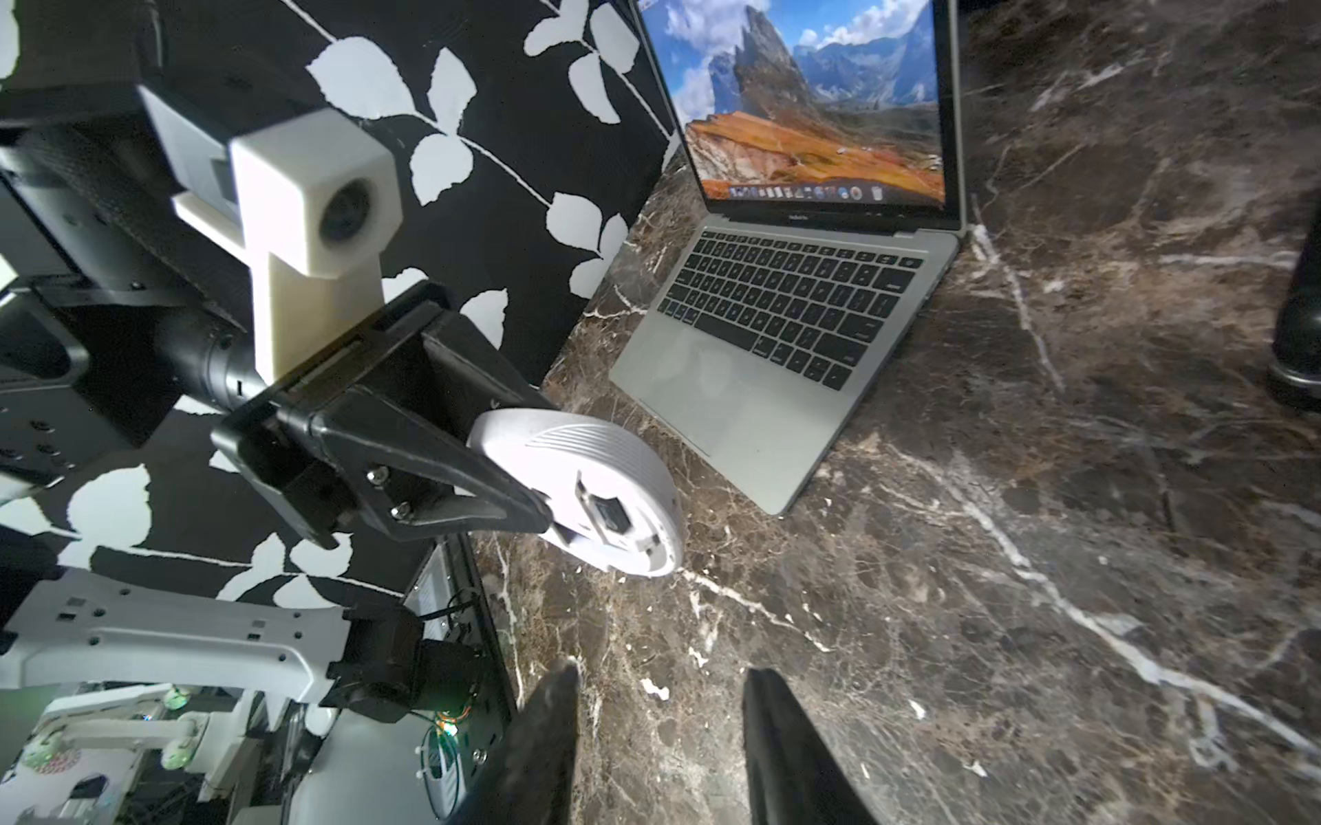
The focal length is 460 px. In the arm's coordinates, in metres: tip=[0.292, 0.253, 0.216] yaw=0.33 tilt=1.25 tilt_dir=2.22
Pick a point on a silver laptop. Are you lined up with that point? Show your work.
Silver laptop: pixel (772, 315)
Where the gripper would land if it went straight down: (960, 756)
Gap right in the picture ≈ -0.034 m
Gap up in the picture ≈ 0.296 m
Picture right, in the arm's axes = (cos(yaw), sin(yaw)) = (cos(0.33), sin(0.33)) = (0.946, 0.324)
Picture up, in the arm's axes = (-sin(yaw), cos(yaw)) = (-0.324, 0.946)
Move = gap right × picture right + gap up × picture up = -0.034 × (0.946, 0.324) + 0.296 × (-0.324, 0.946) = (-0.128, 0.269) m
New position = tip + move = (0.292, 0.253) + (-0.128, 0.269) = (0.164, 0.522) m
Length of the move = √((-0.128)² + 0.269²) = 0.298 m
Lined up (within 0.02 m)? 0.298 ≥ 0.02, so no
